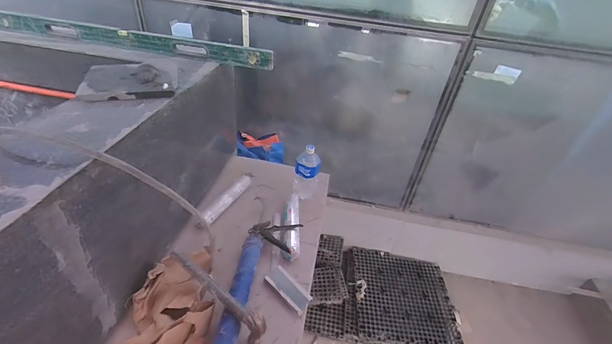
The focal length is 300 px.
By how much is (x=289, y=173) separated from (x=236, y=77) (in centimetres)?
51.6

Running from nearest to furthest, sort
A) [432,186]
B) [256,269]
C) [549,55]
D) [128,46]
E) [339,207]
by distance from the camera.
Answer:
[256,269] < [128,46] < [549,55] < [432,186] < [339,207]

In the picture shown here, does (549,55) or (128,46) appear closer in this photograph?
(128,46)

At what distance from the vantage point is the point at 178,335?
27.34 inches

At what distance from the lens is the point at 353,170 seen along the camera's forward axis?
65.67 inches

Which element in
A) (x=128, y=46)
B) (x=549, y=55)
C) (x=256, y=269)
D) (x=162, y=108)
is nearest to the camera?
(x=162, y=108)

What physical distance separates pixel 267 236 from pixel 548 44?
133.6cm

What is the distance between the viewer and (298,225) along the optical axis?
40.07 inches

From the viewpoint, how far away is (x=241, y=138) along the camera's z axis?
1.560 m

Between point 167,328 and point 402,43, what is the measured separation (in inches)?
50.61

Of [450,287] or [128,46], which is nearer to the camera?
[128,46]

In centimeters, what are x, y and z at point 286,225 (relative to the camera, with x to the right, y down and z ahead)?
(-6.4, 18.1, 101.4)

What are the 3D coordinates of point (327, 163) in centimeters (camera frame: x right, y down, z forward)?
(11.8, -4.5, 167.2)

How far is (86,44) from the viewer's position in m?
0.998

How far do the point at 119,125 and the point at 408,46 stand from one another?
1103 millimetres

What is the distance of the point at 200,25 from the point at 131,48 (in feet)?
1.212

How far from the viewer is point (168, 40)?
100.2cm

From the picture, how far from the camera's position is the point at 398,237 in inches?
72.15

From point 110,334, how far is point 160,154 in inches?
17.46

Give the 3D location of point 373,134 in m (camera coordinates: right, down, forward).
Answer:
(0.347, -0.194, 1.550)

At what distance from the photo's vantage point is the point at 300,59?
4.375 feet

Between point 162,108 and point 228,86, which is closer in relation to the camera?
point 162,108

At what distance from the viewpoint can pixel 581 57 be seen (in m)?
1.026
